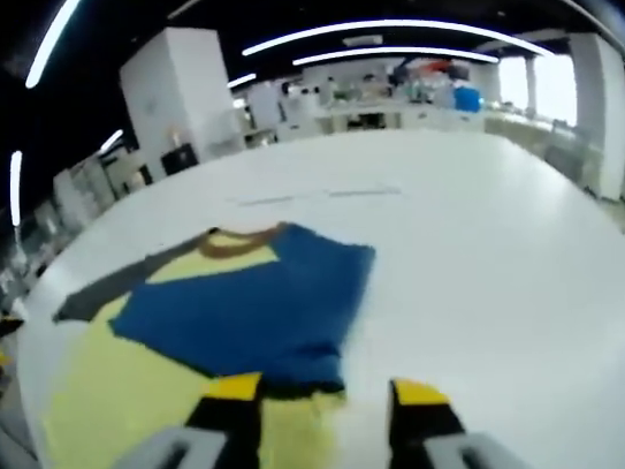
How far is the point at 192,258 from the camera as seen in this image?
0.30m

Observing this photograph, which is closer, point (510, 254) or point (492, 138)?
point (510, 254)

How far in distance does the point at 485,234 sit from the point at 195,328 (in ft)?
1.03

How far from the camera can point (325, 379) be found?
12.3 cm

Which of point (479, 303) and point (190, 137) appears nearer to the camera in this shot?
point (479, 303)

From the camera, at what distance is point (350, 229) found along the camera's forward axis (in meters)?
0.28

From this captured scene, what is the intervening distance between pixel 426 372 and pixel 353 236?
16.9 centimetres

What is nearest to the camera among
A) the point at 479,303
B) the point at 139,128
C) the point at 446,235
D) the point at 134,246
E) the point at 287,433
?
the point at 287,433

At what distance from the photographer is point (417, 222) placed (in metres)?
0.27

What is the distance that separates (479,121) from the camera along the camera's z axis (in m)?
1.63

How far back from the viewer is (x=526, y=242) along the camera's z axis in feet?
0.64

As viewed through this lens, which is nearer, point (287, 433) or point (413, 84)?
point (287, 433)

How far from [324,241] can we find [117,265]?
42.3 cm

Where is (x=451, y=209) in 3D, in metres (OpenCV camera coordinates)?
(0.181, -0.038, 0.280)

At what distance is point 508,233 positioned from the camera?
21.5 centimetres

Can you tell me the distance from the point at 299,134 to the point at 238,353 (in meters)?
2.28

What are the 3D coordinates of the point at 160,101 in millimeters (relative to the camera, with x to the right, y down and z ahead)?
(-1684, -1550, 2025)

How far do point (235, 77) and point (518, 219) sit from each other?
710.5 centimetres

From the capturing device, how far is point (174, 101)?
6.682 ft

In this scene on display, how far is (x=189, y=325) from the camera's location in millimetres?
193

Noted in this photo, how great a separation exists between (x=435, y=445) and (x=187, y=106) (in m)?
2.89

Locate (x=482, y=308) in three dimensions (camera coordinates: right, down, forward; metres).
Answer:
(0.133, 0.053, 0.149)

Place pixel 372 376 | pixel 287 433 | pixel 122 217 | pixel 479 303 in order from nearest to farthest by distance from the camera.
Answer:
1. pixel 287 433
2. pixel 372 376
3. pixel 479 303
4. pixel 122 217
